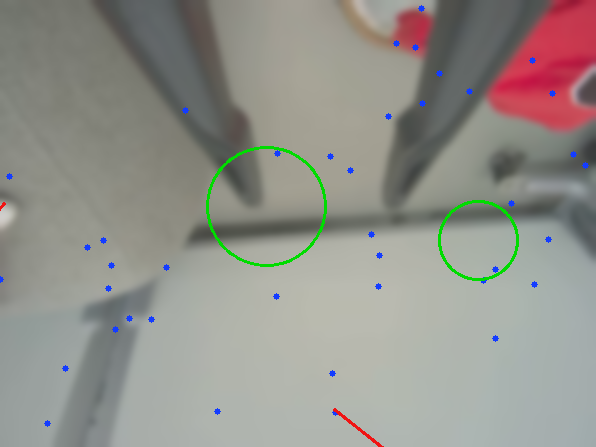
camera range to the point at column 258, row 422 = 0.439 m
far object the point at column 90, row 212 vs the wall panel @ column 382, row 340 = the wall panel @ column 382, row 340
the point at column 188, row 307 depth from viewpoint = 0.567 m
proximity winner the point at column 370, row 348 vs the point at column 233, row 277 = the point at column 370, row 348
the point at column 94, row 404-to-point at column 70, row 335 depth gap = 0.073 m
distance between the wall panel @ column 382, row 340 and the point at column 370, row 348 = 0.026 m
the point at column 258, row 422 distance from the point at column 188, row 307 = 0.231 m
